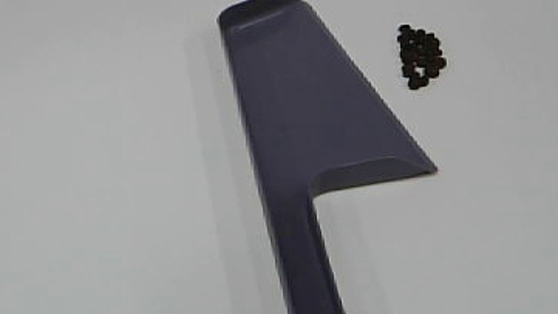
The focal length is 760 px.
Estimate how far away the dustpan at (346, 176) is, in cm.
50.2
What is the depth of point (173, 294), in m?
0.440
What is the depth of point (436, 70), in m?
0.556
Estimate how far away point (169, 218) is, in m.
0.483
